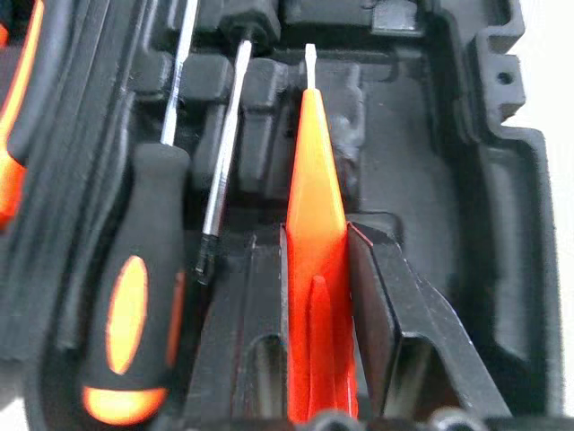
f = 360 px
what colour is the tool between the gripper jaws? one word Orange
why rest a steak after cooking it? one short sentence Resting helps the steak hold on to its juices when it's cut.
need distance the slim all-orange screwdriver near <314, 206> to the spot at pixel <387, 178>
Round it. The slim all-orange screwdriver near <314, 206> and the spot at pixel <387, 178> sit about 0.04 m from each other.
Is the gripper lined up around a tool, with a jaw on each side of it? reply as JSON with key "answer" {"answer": "yes"}
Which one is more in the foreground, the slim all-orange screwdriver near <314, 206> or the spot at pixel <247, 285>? Measured from the camera, the closer of the slim all-orange screwdriver near <314, 206> and the spot at pixel <247, 285> is the spot at pixel <247, 285>.
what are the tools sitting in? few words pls A black moulded plastic tool case
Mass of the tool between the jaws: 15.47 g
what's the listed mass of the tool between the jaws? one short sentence The tool's listed mass is 15.47 g.
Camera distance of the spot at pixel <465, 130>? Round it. The spot at pixel <465, 130> appears at a camera distance of 0.12 m.
